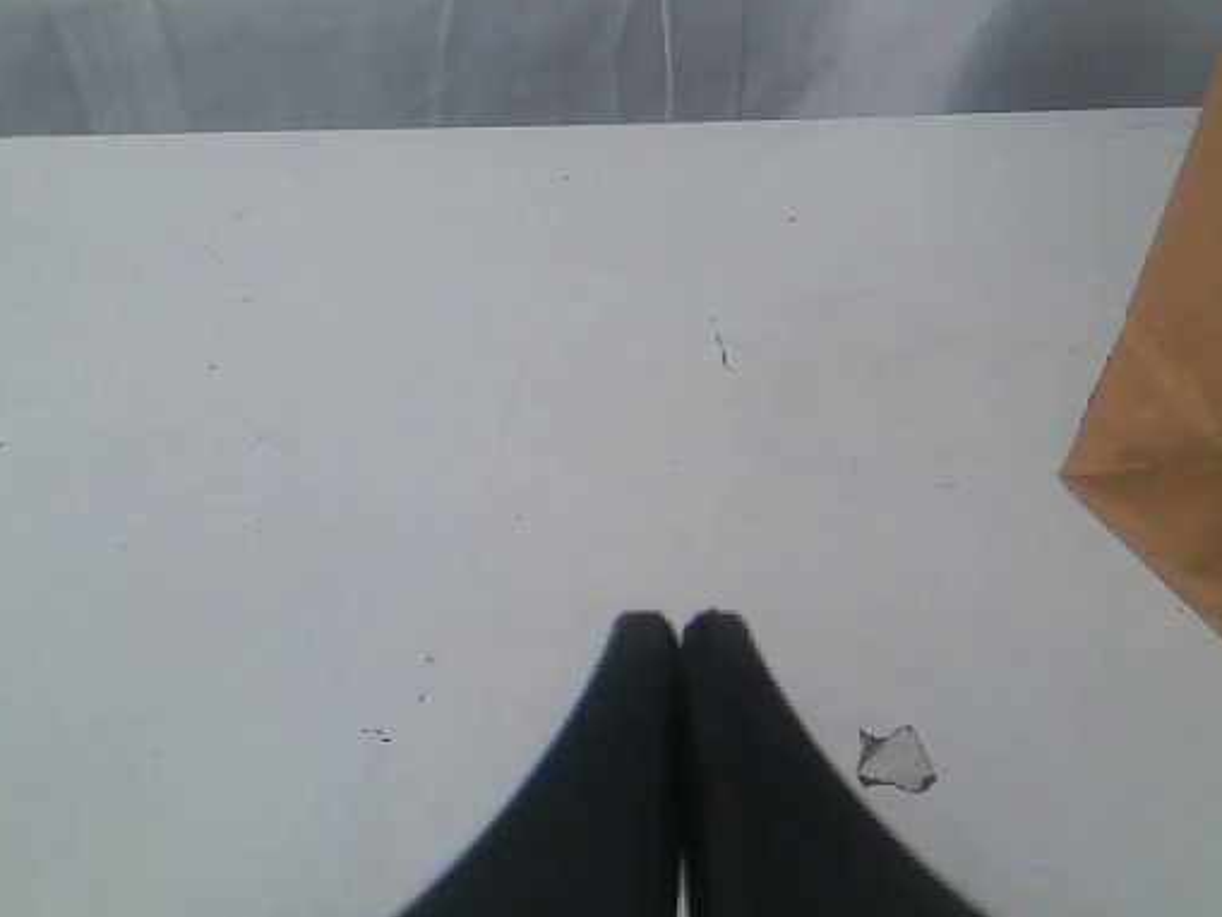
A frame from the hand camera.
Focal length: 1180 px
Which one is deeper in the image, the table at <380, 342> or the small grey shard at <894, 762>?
table
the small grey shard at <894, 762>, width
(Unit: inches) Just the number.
0.8
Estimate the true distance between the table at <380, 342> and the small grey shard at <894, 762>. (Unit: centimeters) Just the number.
28.3
